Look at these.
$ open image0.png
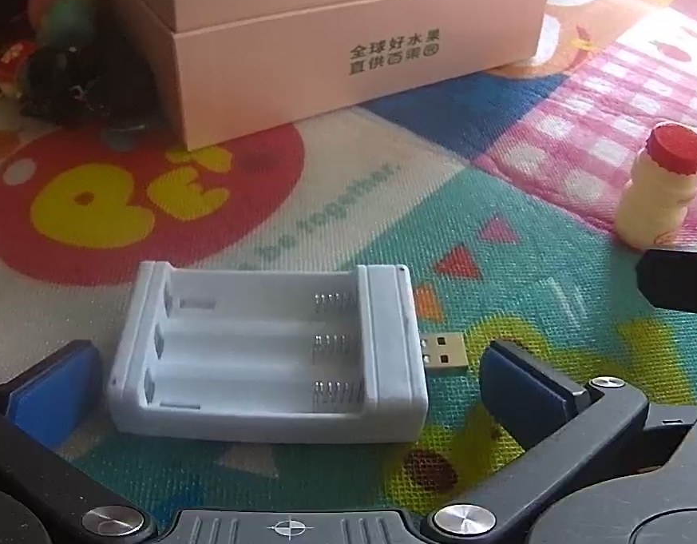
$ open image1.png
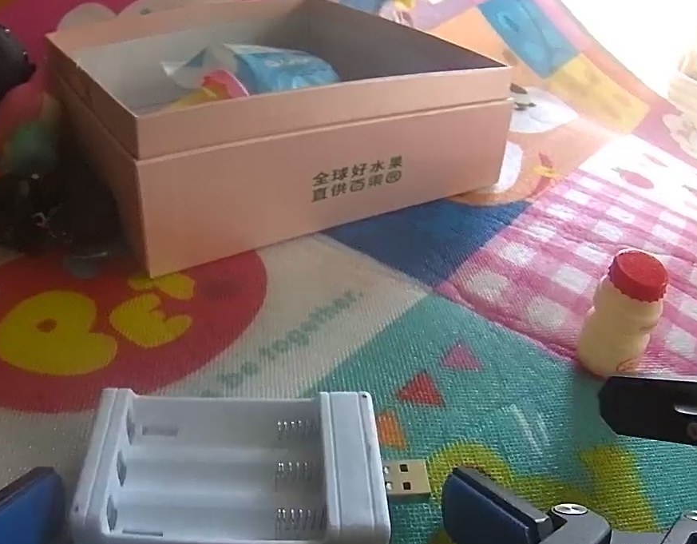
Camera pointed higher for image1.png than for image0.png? yes
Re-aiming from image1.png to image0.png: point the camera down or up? down
